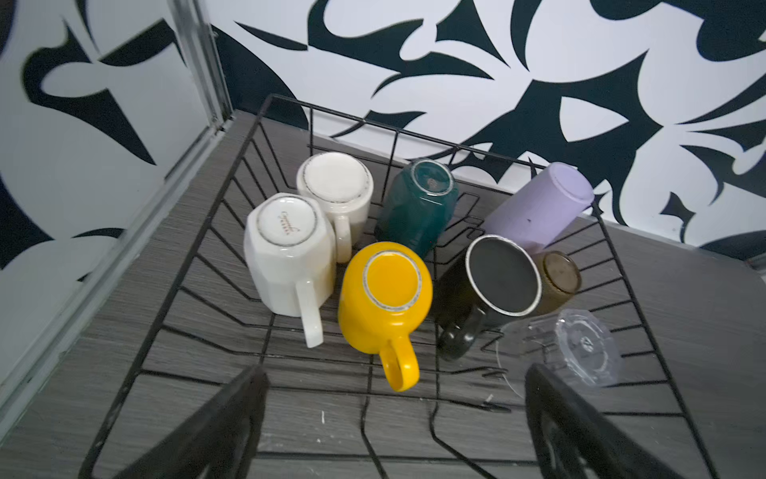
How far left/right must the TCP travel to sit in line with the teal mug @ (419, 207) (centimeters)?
Right by 3 cm
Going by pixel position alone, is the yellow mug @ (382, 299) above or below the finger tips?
Above
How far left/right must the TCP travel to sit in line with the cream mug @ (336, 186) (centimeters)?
Left by 6 cm
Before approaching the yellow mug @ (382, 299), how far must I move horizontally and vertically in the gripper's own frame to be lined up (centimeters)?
Left by 1 cm; down by 5 cm
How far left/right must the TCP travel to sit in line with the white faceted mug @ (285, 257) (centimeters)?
Left by 8 cm
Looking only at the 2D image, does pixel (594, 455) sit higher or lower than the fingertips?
Lower
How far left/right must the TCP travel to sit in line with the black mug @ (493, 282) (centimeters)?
Right by 9 cm
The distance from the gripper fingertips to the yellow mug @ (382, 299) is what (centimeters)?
About 12 cm
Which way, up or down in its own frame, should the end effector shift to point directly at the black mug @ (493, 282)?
Down
